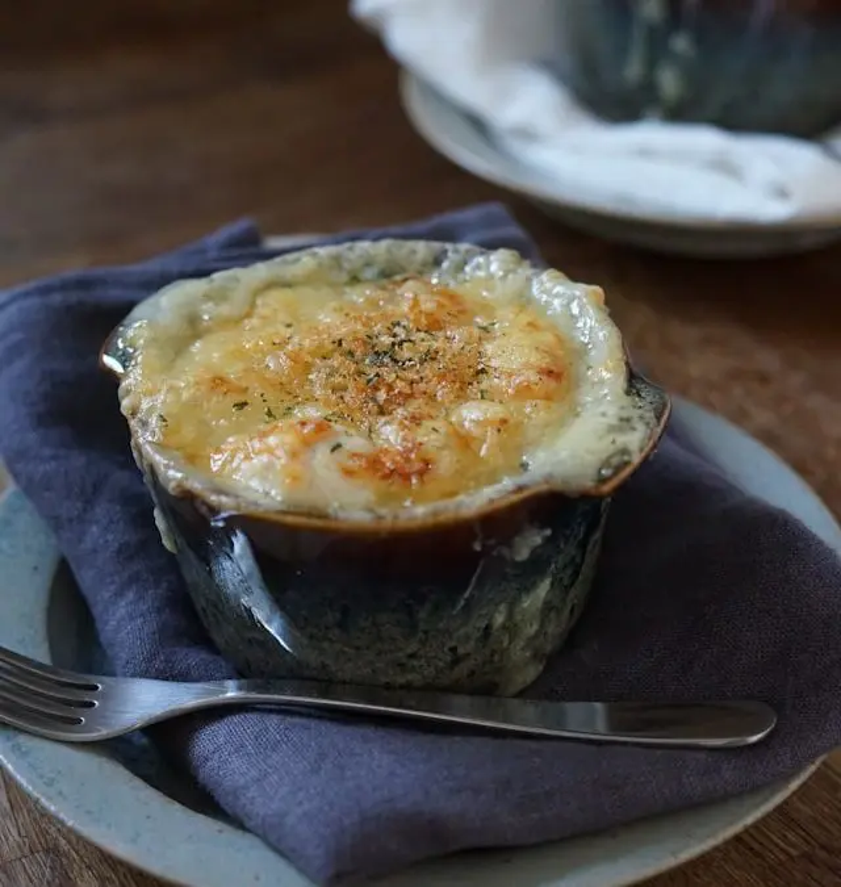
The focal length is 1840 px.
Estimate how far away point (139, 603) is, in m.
0.434
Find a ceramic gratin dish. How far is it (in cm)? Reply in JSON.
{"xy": [393, 552], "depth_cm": 38.3}
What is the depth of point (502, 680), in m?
0.417
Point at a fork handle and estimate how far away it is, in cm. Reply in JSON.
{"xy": [517, 711], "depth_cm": 40.2}
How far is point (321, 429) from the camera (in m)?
0.401
